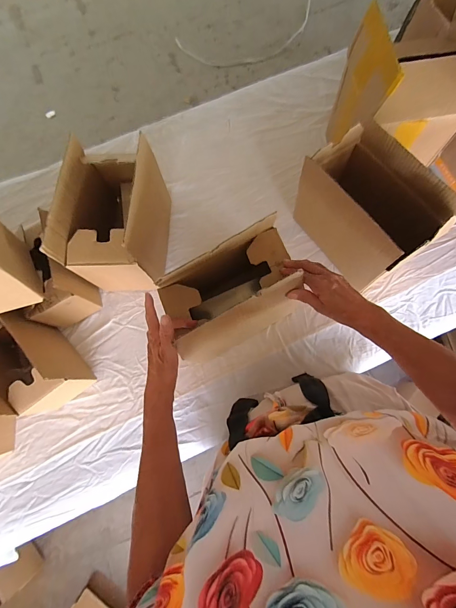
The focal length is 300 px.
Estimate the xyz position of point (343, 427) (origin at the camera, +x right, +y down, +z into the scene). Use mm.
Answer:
(107, 113, 277)

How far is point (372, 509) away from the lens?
19.3 cm

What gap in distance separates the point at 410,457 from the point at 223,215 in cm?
62.5

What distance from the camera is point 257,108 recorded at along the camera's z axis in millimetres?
802

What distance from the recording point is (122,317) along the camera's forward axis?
2.288ft

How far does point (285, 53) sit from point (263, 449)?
241.3 cm

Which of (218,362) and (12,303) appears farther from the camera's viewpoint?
(218,362)

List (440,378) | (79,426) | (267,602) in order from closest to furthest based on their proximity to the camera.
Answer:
(267,602) < (440,378) < (79,426)

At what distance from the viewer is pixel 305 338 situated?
652 mm

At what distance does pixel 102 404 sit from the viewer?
2.179ft

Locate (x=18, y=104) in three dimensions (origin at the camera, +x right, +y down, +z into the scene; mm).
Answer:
(-1226, -1178, 1771)

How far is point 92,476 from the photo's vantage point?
638 millimetres

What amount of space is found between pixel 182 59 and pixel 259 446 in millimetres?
2308

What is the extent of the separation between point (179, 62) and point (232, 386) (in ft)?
6.860

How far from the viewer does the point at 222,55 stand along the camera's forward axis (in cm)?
187.4

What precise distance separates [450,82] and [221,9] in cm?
232.8

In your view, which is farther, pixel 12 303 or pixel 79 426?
pixel 79 426

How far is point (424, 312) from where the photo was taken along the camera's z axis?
0.663 metres

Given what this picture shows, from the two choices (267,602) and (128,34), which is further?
(128,34)

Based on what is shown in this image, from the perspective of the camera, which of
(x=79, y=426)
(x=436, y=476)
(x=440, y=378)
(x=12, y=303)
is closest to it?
(x=436, y=476)

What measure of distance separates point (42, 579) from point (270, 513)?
1446 millimetres

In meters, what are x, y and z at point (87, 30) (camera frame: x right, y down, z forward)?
(-0.944, -1.846, 1.993)

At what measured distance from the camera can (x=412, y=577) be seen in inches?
6.06
